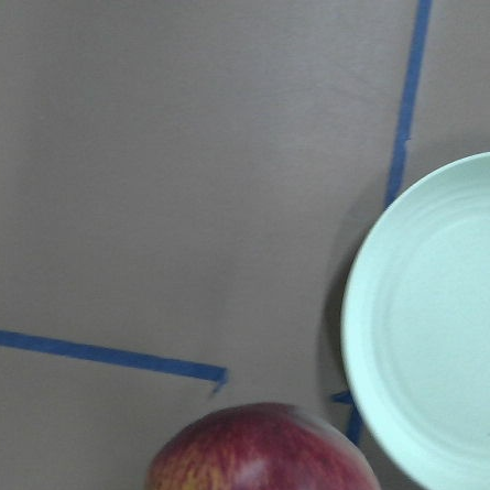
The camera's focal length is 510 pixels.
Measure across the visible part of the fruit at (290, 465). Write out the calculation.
Physical size ≈ 7.0 cm
Opposite edges: (150, 465), (369, 465)
Size in the image = 369 - 150 = 219 px
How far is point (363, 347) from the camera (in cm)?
32.2
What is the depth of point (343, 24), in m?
0.363
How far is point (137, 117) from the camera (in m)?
0.353
